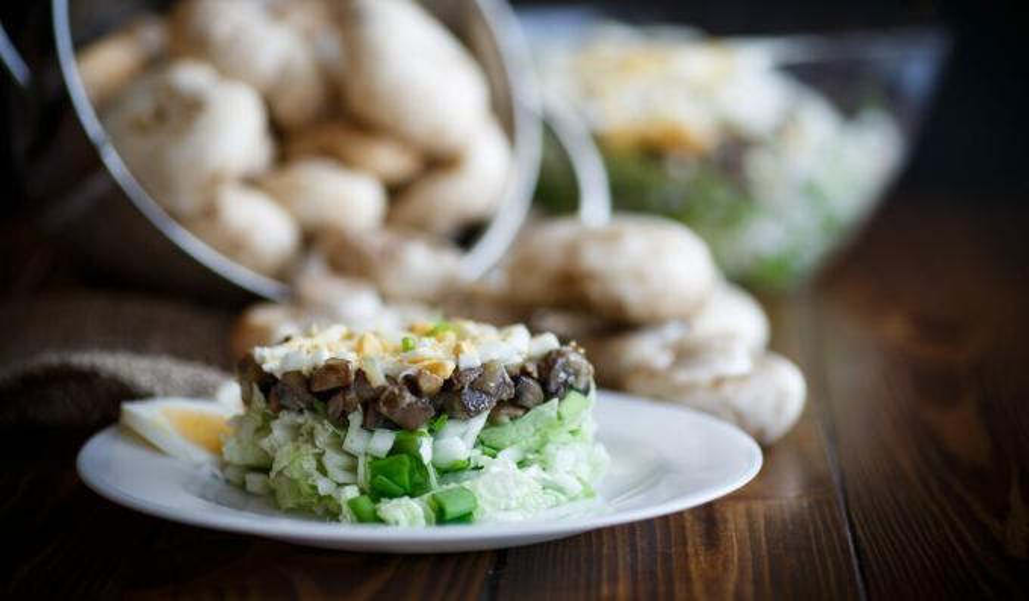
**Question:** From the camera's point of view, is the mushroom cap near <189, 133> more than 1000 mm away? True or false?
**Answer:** False.

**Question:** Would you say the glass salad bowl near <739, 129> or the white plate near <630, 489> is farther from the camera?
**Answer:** The glass salad bowl.

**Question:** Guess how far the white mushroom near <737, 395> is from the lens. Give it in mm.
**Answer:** 653 mm.

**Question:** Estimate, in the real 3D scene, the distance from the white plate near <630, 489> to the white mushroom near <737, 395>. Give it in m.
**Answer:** 0.083 m.

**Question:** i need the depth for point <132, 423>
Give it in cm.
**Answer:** 60.1 cm.

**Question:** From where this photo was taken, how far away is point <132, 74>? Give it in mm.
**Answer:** 757 mm.

